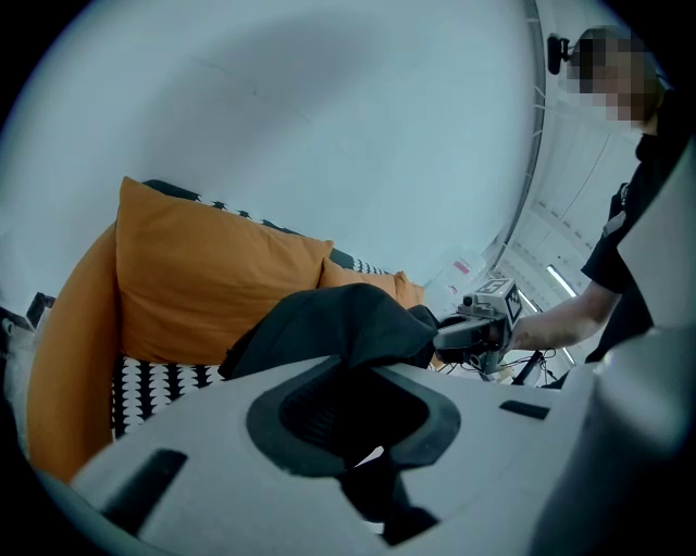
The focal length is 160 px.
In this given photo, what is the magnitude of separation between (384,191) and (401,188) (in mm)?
99

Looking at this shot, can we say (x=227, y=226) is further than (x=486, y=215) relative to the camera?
No

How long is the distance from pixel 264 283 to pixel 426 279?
167.3 cm

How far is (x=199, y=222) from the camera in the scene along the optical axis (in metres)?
0.239

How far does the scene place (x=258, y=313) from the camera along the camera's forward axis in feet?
1.092

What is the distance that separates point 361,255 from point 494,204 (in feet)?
5.800

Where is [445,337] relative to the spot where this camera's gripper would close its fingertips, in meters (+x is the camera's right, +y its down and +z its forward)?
(0.125, 0.029, 0.088)

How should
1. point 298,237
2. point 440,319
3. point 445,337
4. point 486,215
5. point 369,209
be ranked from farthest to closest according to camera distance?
point 486,215 → point 369,209 → point 298,237 → point 440,319 → point 445,337

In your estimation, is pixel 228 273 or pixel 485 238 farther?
pixel 485 238

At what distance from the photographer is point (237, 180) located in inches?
13.16

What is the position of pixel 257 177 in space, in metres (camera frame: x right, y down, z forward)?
(-0.236, -0.261, 0.356)

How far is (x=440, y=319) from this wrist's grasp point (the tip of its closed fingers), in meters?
0.222

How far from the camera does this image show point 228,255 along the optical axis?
0.281m

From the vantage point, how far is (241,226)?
0.310 meters

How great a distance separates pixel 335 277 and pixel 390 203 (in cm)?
44.3

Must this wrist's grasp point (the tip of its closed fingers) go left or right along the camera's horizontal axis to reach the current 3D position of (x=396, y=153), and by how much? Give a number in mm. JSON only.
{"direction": "right", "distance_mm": 168}

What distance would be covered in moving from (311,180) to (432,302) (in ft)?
5.523

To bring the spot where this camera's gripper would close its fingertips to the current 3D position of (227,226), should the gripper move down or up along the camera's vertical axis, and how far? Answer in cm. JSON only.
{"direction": "up", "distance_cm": 15.8}

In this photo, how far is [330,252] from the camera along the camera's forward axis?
1.582ft

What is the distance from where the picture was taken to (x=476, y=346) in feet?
0.736

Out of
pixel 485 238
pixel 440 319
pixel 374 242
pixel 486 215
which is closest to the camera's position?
pixel 440 319

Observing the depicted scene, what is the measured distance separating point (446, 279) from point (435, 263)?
0.977 feet

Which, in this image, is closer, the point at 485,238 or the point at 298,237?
the point at 298,237

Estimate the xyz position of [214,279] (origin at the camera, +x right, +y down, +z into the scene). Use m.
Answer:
(-0.255, 0.004, 0.264)

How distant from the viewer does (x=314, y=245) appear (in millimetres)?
451

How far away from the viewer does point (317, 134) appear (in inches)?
13.79

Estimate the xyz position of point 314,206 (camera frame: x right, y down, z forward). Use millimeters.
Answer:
(-109, -232, 507)
